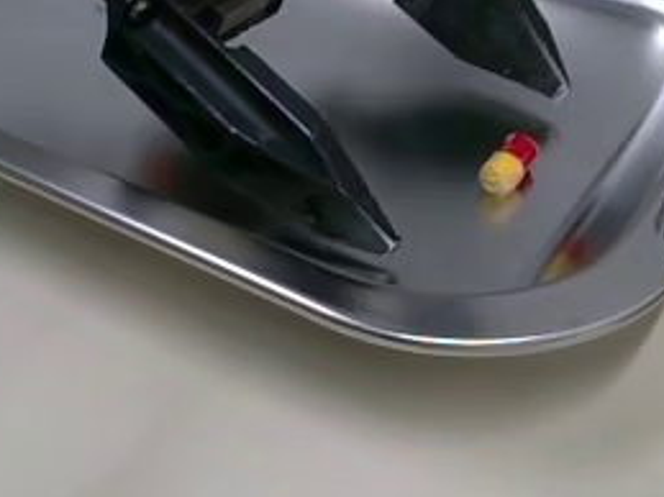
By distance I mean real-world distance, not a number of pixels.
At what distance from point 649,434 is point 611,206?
6.9cm

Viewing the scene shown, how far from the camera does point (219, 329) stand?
0.20 meters

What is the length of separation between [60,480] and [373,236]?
0.259 ft

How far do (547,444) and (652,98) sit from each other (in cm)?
12.4

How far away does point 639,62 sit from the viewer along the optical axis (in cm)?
27.9

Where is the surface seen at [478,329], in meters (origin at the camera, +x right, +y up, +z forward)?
(0.024, -0.013, 0.173)

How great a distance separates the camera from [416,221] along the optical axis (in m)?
0.23

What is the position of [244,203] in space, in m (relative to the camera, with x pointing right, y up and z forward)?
(-0.021, 0.011, 0.233)

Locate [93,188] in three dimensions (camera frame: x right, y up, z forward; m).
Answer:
(-0.050, 0.013, 0.202)

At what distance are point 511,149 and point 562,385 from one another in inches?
2.95

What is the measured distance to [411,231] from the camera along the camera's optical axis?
225mm

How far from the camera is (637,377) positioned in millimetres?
186

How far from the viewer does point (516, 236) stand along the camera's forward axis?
22.3 cm

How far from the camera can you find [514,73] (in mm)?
263

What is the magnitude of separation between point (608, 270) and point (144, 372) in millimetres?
87

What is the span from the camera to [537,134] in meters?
0.26

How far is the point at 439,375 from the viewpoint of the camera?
0.19m
